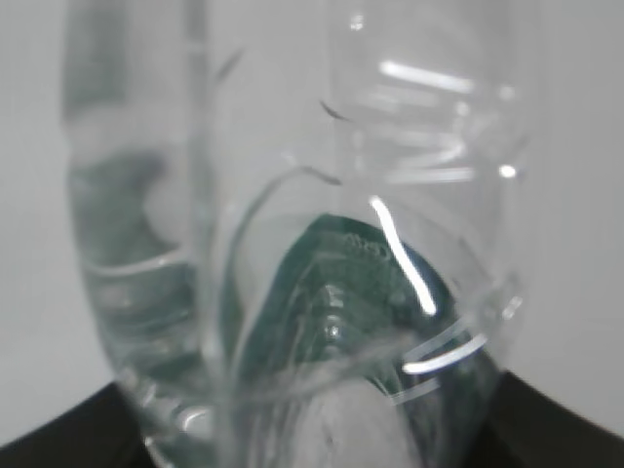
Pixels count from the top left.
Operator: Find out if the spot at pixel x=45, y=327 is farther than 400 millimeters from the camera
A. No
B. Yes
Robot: A. No
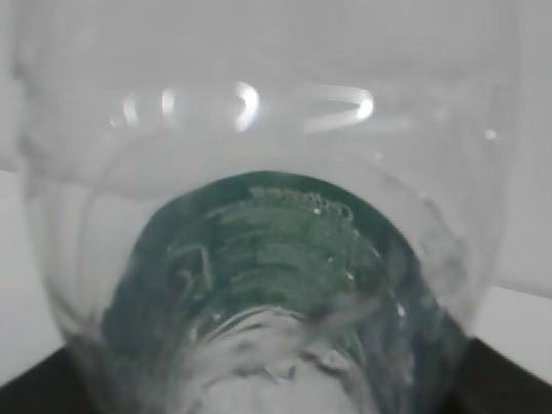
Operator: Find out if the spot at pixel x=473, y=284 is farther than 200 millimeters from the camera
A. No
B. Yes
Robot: B. Yes
